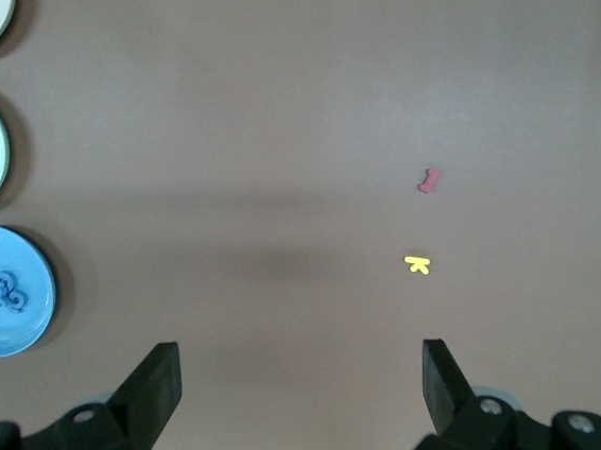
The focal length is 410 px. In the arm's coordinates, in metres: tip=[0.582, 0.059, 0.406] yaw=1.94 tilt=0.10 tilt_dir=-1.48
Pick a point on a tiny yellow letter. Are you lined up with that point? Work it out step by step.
Tiny yellow letter: at (417, 263)
Spot straight below the gripper: (348, 213)
Gap right in the image ≈ 0.095 m
Gap up in the image ≈ -0.071 m
Image right, in the arm's axes = (cos(yaw), sin(yaw)) = (cos(1.94), sin(1.94)) = (-0.361, 0.933)
Image up, in the arm's axes = (-sin(yaw), cos(yaw)) = (-0.933, -0.361)
Move = gap right × image right + gap up × image up = 0.095 × (-0.361, 0.933) + (-0.071) × (-0.933, -0.361) = (0.032, 0.114) m
Goal = tip + move = (0.582, 0.059) + (0.032, 0.114) = (0.614, 0.173) m
Length of the move = √(0.032² + 0.114²) = 0.118 m
Lined up (within 0.02 m)? 0.118 ≥ 0.02, so no
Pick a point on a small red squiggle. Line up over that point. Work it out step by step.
Small red squiggle: at (430, 182)
Spot straight below the gripper: (348, 213)
Gap right in the image ≈ 0.112 m
Gap up in the image ≈ 0.042 m
Image right, in the arm's axes = (cos(yaw), sin(yaw)) = (cos(1.94), sin(1.94)) = (-0.361, 0.933)
Image up, in the arm's axes = (-sin(yaw), cos(yaw)) = (-0.933, -0.361)
Move = gap right × image right + gap up × image up = 0.112 × (-0.361, 0.933) + 0.042 × (-0.933, -0.361) = (-0.080, 0.089) m
Goal = tip + move = (0.582, 0.059) + (-0.080, 0.089) = (0.502, 0.148) m
Length of the move = √((-0.080)² + 0.089²) = 0.120 m
Lined up before the move (within 0.02 m)? 0.120 ≥ 0.02, so no
